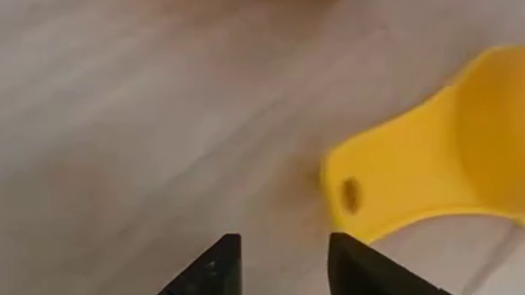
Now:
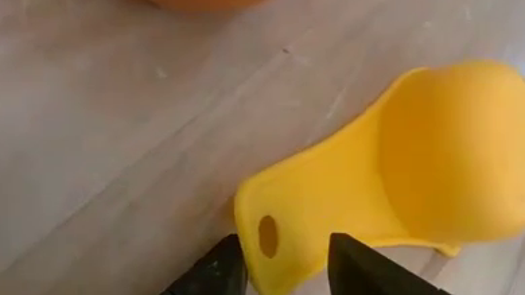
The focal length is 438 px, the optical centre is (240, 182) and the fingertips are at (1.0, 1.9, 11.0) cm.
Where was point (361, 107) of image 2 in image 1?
[443, 81]
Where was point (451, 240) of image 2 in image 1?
out of view
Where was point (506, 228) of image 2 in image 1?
out of view
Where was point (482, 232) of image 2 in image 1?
out of view
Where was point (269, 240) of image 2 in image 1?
[352, 199]
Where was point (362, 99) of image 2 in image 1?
[449, 72]
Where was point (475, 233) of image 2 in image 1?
out of view
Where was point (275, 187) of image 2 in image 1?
[357, 154]
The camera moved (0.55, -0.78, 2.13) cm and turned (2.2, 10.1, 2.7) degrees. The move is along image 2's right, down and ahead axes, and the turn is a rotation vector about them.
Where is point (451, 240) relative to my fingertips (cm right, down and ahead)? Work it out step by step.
Match in image 1: out of view, so can't triangulate
Depth: about 14.3 cm
Right of the camera = (x - centre x) * depth / focal length = (451 - 240) * 14.3 / 438 = 6.9 cm
Down from the camera = (y - centre y) * depth / focal length = (240 - 182) * 14.3 / 438 = 1.9 cm
From the fingertips = (right, down, depth) - fingertips = (6.9, 1.9, 14.3) - (1.0, 1.9, 11.0) = (5.9, 0.0, 3.3) cm
Would the fingertips close on that exact spot? no
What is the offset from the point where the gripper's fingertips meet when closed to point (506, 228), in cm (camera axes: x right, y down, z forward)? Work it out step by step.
Match in image 1: out of view, so can't triangulate
Depth: about 13.2 cm
Right of the camera = (x - centre x) * depth / focal length = (506 - 240) * 13.2 / 438 = 8.0 cm
Down from the camera = (y - centre y) * depth / focal length = (228 - 182) * 13.2 / 438 = 1.4 cm
From the fingertips = (right, down, depth) - fingertips = (8.0, 1.4, 13.2) - (1.0, 1.9, 11.0) = (7.0, -0.5, 2.2) cm
Would the fingertips close on that exact spot? no
